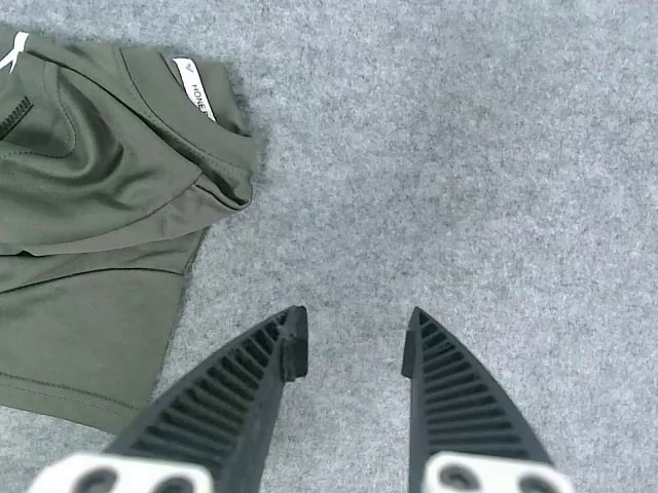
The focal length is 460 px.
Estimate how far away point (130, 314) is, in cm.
27.2
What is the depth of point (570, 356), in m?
0.338
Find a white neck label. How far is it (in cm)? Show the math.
Pixel: (196, 86)
Endpoints: (182, 58), (206, 114)
Size in the image = sqrt((206 - 182)**2 + (114 - 58)**2) = 61 px
Actual size ~ 3.3 cm
Distance from the camera = focal length * actual size / size in the image = 460 * 3.3 / 61 = 24.9 cm
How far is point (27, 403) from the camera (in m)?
0.263
